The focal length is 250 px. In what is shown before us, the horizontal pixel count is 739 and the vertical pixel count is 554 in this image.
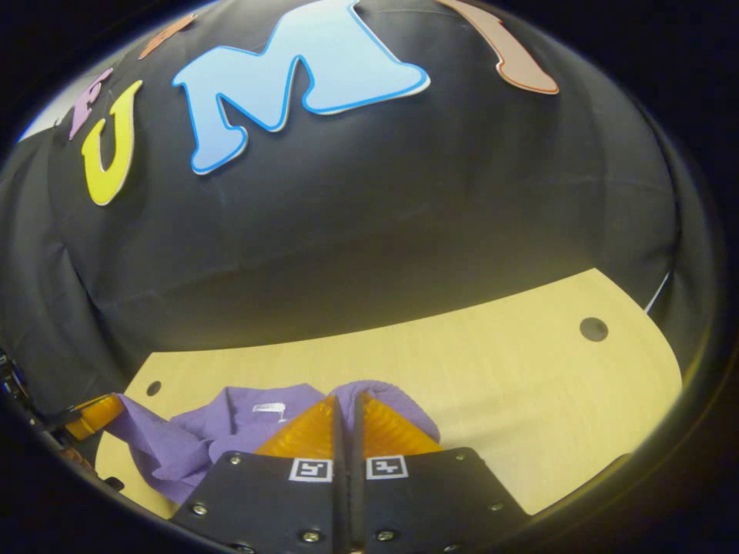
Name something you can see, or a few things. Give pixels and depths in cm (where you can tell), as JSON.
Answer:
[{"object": "garment", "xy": [198, 443]}, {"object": "table", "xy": [506, 400], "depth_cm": 22.2}]

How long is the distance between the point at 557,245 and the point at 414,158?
0.965 feet

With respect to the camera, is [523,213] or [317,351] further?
[317,351]

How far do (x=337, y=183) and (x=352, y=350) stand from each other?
0.909 feet

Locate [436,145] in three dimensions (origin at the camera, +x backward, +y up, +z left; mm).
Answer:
(-256, 182, -85)

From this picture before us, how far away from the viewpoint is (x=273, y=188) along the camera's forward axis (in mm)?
294

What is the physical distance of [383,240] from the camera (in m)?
0.330

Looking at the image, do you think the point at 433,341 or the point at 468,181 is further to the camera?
the point at 433,341

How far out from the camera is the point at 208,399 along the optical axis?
0.312 meters

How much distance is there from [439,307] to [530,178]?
275 millimetres

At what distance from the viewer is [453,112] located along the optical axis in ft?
0.749

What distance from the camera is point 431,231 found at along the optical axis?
32.1 centimetres

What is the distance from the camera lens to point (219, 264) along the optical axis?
36.0 centimetres

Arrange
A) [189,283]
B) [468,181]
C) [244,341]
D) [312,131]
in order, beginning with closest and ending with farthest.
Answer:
1. [312,131]
2. [468,181]
3. [189,283]
4. [244,341]

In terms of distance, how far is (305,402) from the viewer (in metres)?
0.285

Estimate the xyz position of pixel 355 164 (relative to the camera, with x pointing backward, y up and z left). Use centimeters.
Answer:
(-27.4, 15.7, 1.5)

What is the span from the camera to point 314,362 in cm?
36.3

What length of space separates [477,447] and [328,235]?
349 mm
